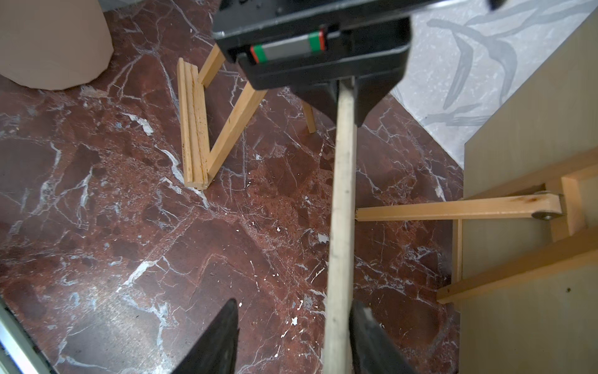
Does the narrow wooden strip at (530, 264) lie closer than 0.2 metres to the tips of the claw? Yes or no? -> No
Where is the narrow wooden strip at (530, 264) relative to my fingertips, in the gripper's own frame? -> Right by 0.244 metres, down by 0.073 metres, forward by 0.100 metres
